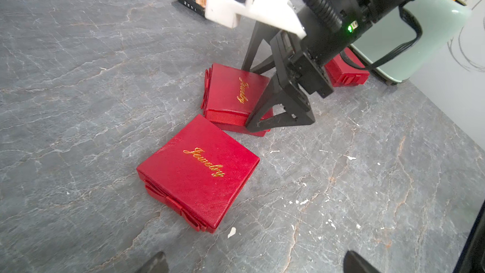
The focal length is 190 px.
The distance from the gripper fingertips to the red jewelry box at (196, 174) is what?
1: 0.047 m 2: 0.102 m
-> 2
